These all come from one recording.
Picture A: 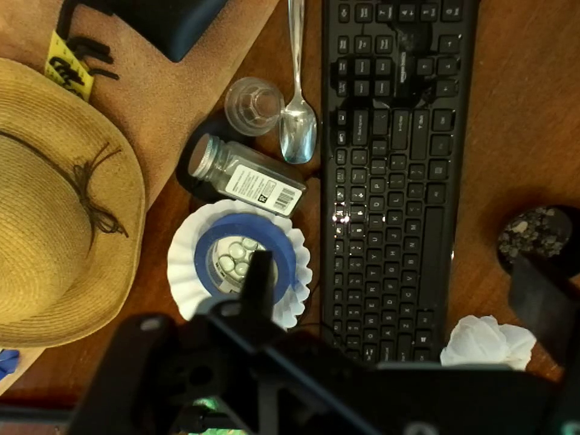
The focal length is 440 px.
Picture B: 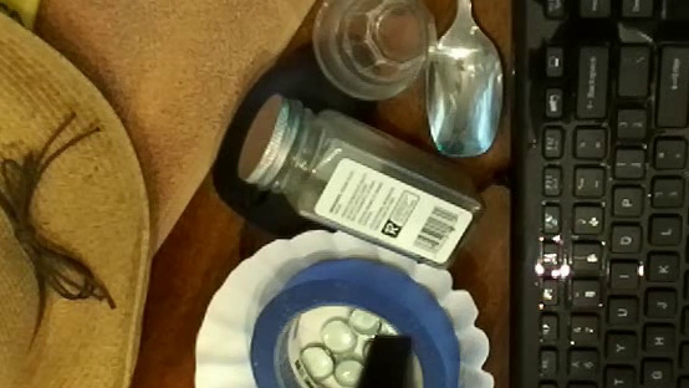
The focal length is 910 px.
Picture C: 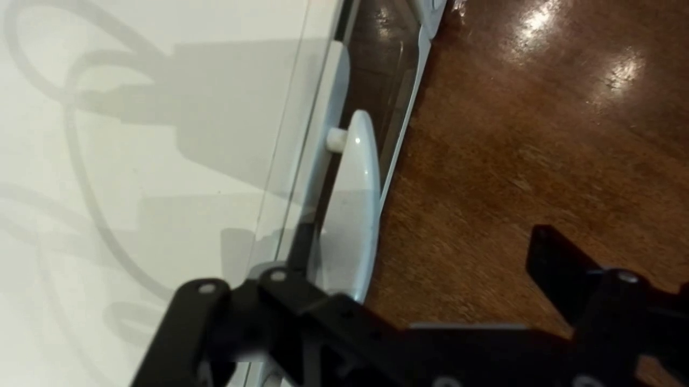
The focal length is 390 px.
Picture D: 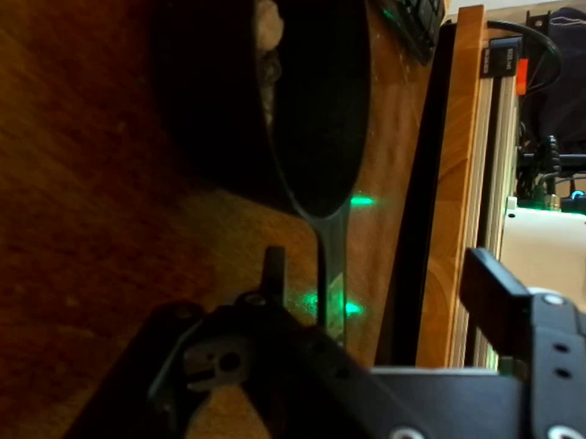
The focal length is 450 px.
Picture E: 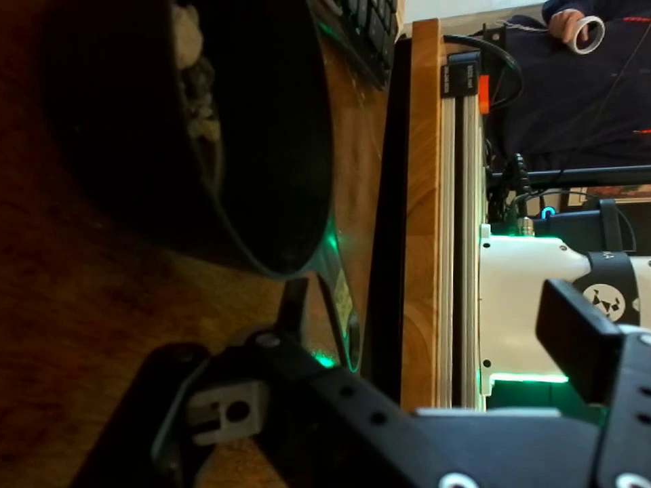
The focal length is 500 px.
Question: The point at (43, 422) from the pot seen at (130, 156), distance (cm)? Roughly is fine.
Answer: 6

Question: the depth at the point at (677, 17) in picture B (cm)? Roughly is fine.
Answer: 40

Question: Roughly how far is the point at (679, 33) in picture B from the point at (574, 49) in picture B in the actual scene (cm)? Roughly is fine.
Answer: 5

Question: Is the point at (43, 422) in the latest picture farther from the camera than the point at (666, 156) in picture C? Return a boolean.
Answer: False

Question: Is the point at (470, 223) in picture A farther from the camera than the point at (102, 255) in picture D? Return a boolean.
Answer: True

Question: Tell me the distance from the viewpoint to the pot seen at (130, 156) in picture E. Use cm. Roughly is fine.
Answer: 10

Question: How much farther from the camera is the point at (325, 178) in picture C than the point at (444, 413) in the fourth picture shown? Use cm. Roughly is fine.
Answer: 8

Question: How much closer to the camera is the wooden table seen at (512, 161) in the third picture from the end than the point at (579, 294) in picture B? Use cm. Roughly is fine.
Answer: 12

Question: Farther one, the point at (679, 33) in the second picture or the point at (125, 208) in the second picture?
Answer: point at (125, 208) in the second picture

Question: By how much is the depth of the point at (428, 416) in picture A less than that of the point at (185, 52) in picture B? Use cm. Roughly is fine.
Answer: 41

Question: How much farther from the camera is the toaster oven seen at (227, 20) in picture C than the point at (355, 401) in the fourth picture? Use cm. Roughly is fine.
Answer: 8

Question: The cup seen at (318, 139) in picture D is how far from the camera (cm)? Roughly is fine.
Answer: 17

